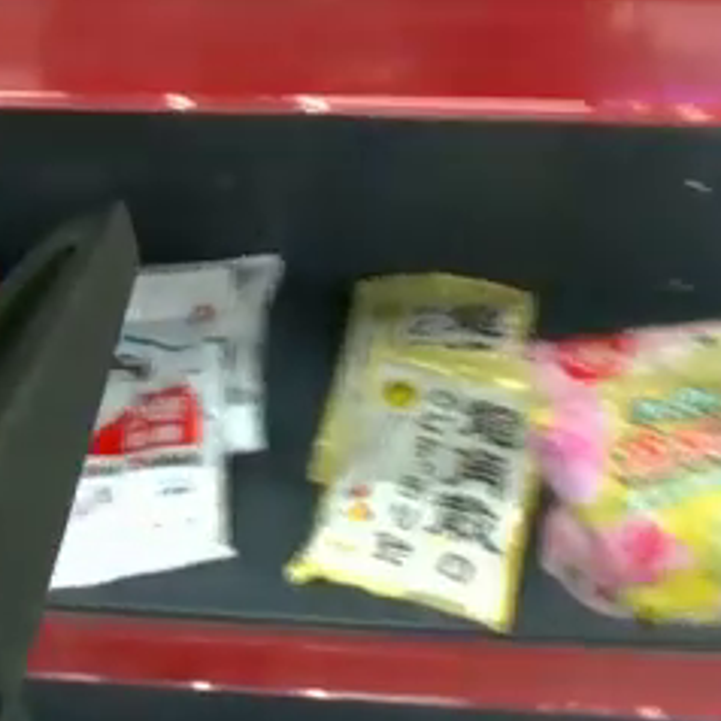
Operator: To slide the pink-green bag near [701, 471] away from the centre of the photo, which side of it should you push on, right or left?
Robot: left
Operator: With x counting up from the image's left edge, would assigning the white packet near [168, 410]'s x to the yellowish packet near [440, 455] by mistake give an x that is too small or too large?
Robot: too small
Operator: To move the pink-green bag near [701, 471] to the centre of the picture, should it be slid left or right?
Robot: left
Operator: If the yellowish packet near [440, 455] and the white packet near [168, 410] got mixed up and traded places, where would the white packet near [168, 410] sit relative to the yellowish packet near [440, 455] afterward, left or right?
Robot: right
